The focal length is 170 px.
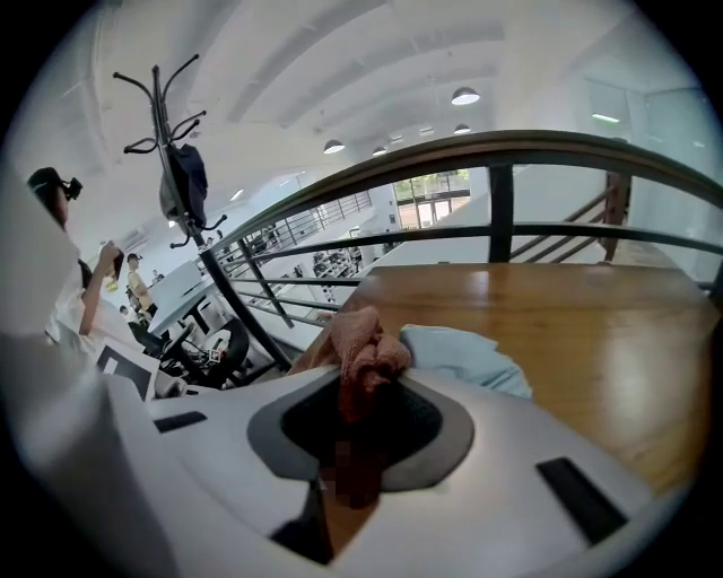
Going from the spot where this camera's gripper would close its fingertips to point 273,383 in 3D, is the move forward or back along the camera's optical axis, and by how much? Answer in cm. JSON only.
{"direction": "back", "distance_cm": 3.4}

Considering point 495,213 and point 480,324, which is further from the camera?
point 495,213

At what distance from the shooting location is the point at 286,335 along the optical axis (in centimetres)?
134.0

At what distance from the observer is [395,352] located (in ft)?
0.311

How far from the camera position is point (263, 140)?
3.381m

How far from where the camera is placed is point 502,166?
26.9cm

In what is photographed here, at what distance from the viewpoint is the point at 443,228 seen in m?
0.439

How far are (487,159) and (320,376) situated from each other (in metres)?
0.475

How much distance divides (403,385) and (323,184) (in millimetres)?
561

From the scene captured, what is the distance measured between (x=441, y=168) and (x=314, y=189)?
382mm

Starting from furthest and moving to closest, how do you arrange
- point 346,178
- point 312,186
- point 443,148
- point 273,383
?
point 312,186
point 346,178
point 443,148
point 273,383

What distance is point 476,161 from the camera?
0.288 metres

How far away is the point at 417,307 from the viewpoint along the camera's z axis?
1.012ft

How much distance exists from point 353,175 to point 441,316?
41.7cm

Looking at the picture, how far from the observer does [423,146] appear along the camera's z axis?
319 millimetres

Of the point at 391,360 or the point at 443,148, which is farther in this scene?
the point at 443,148

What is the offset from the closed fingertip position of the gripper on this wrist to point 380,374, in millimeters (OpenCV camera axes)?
(17, -3, -15)

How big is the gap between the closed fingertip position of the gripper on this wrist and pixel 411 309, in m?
0.224

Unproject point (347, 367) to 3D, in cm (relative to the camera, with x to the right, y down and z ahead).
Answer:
(-0.9, 4.7, 9.3)

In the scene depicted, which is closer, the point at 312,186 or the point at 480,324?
the point at 480,324

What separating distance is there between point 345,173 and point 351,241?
0.235 meters

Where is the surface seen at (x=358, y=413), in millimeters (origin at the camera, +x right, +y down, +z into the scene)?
(-3, 78, 91)

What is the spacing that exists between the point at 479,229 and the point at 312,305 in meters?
0.949

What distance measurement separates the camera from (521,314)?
0.695 ft

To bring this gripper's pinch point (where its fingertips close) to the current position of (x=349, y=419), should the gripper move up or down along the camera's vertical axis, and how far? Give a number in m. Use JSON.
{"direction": "down", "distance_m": 0.029}

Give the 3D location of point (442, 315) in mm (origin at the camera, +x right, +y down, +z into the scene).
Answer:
(134, 49, 273)

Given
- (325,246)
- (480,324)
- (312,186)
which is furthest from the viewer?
(325,246)
